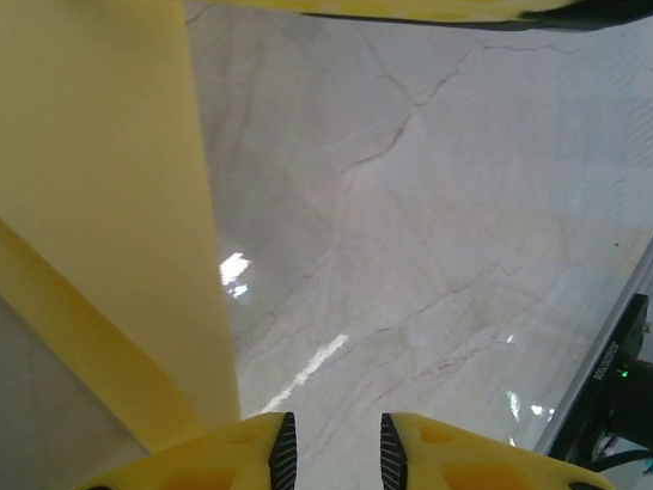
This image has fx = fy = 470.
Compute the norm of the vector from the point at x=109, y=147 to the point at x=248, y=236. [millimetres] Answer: about 32 millimetres
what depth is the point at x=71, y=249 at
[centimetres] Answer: about 7.4 centimetres
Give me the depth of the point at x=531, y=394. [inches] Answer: about 10.3 inches
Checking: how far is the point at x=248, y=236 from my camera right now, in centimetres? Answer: about 9.8 centimetres
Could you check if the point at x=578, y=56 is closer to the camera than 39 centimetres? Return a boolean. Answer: true
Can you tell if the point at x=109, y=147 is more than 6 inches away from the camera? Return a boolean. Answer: false
